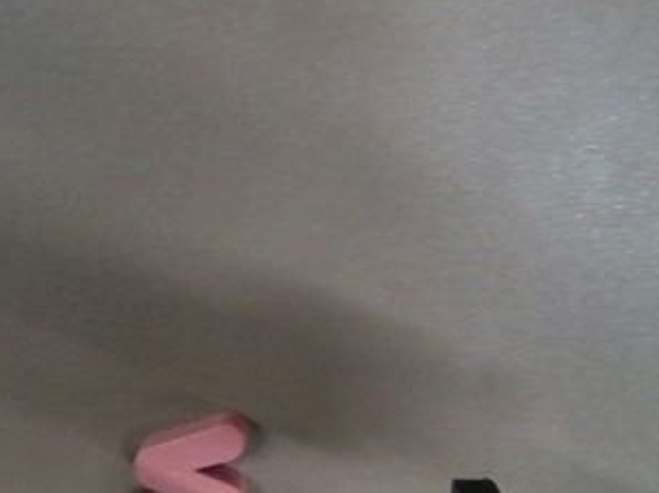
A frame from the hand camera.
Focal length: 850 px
From the lens, the spot at (437, 186) is about 18.1 cm away.
From the lens, the spot at (369, 461) is about 19.2 cm away.
From the lens, the spot at (234, 123) is about 17.7 cm away.
From the lens, the spot at (280, 199) is about 18.1 cm away.
From the lens, the spot at (468, 293) is about 18.5 cm away.
From the lens, the spot at (382, 459) is about 19.2 cm away.
The range from the camera to the spot at (424, 129) is 17.8 cm.
